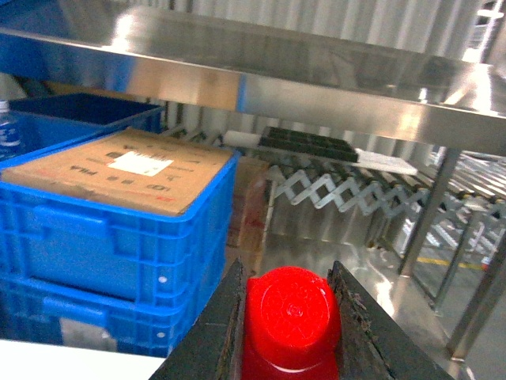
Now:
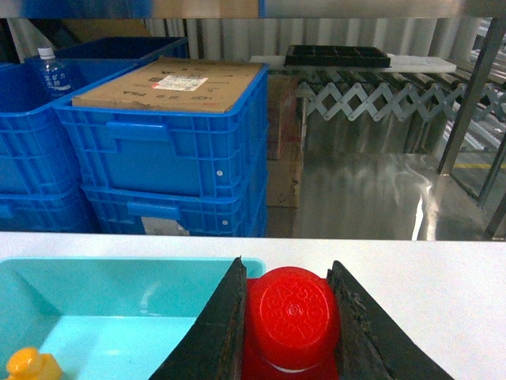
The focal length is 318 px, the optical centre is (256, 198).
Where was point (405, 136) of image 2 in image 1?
[367, 225]
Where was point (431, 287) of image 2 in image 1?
out of view
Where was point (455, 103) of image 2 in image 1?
[415, 204]
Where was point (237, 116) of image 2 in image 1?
[192, 219]
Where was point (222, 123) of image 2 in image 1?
[173, 227]
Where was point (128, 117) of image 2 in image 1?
[63, 205]
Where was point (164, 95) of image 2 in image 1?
[117, 177]
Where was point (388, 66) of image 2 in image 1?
[356, 161]
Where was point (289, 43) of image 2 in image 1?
[266, 124]
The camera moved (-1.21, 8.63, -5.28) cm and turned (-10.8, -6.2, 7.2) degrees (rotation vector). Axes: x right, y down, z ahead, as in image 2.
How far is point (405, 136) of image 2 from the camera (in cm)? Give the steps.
In image 1: (367, 225)
Lens distortion: small
Without the rotation = (367, 225) rotated by (10.8, 6.2, -7.2) degrees = (407, 148)
Shift in y = 148 - 136 = 12 px
Pixels from centre = 148 - 198 = -50 px
Depth = (focal length × move down - pixels from centre × move ahead) / shift = (318 × 8.63 - (-50) × (-5.28)) / 12 = (2744.34 - 264) / 12 = 2480.34 / 12 = 206.7 cm
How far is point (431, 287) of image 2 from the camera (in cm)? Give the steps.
In image 1: out of view, so can't triangulate
Depth by eye ≈ 48.3 cm
